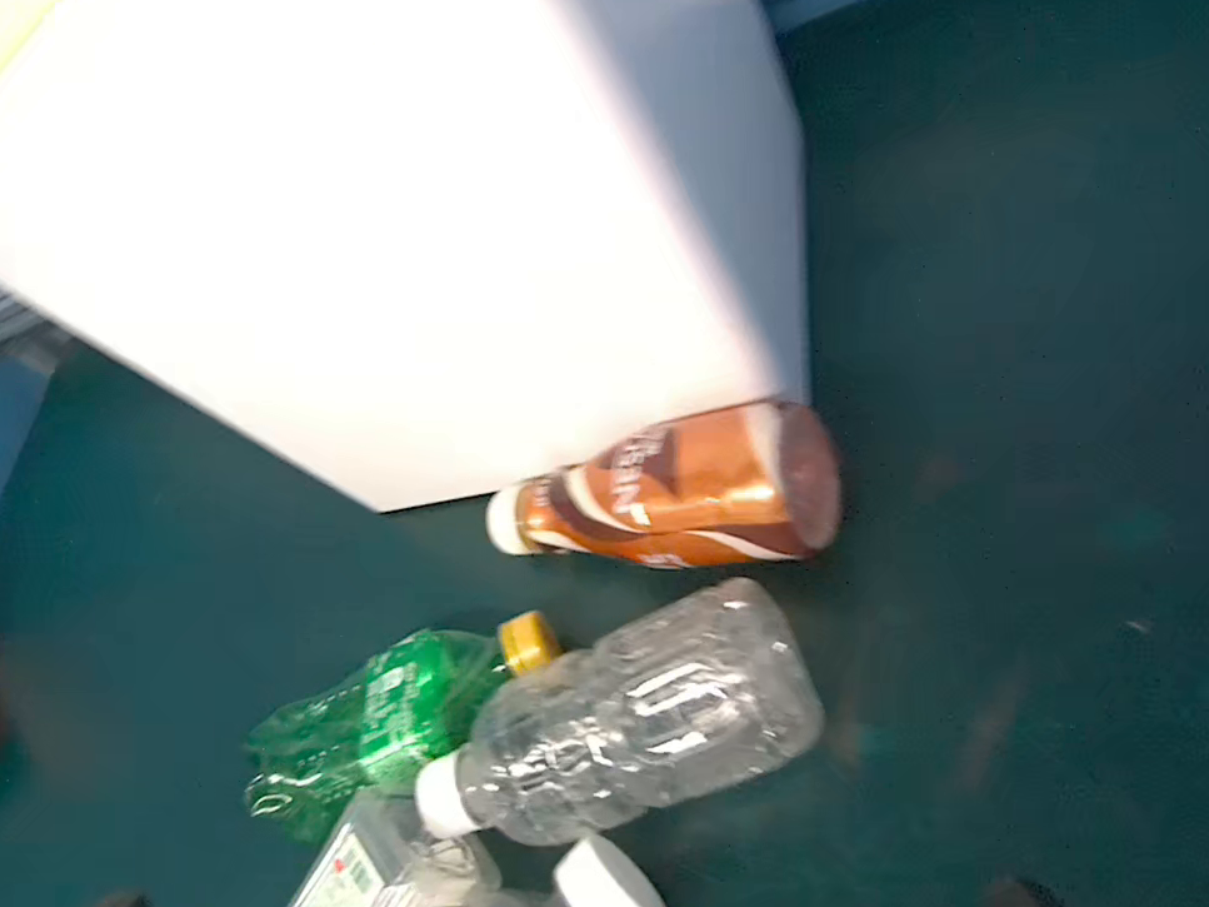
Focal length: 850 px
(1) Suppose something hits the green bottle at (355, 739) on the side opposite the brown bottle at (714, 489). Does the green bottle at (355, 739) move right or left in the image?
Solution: right
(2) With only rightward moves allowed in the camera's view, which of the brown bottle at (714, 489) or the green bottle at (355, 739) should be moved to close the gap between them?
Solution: the green bottle
